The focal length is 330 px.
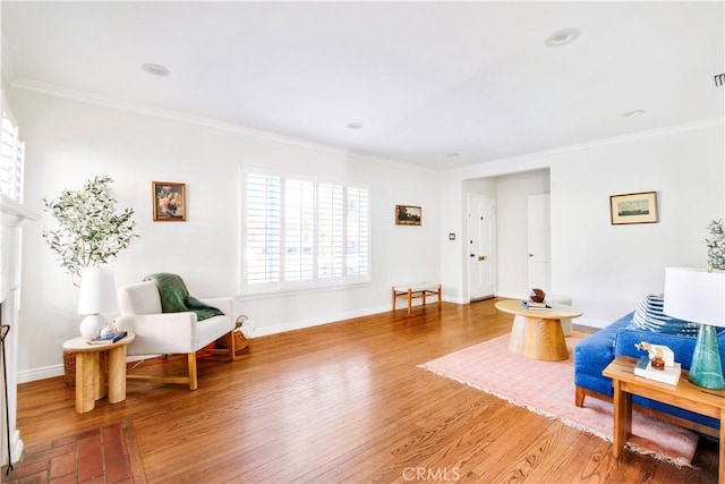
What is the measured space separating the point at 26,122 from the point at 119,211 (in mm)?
982

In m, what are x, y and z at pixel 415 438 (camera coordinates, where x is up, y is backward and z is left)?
(-1.22, -2.05, -0.33)

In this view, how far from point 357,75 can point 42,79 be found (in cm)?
272

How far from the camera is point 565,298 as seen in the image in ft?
14.2

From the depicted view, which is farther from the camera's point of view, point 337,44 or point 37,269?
point 37,269

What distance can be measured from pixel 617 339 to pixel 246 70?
11.2 feet

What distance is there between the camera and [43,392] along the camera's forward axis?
105 inches

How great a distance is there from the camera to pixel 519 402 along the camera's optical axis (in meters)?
2.46

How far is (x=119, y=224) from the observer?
293cm

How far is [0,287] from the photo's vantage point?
161 cm

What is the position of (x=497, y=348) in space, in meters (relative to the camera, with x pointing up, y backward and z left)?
(-1.19, -3.65, -1.51)

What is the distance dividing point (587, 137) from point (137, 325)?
5583 mm

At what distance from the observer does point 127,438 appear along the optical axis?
2.06 m

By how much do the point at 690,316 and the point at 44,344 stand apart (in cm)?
465

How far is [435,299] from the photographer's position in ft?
21.1

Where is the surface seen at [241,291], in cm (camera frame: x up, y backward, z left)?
(-61, -403, 148)

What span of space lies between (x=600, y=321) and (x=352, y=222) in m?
3.80

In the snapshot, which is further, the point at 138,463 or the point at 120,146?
the point at 120,146

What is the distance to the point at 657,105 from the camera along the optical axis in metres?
3.39

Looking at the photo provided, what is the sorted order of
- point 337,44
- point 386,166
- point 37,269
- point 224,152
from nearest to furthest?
point 337,44 → point 37,269 → point 224,152 → point 386,166

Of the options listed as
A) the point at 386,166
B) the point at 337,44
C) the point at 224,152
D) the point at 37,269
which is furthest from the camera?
the point at 386,166

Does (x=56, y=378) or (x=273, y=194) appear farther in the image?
(x=273, y=194)

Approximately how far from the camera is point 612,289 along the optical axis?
4.47 meters
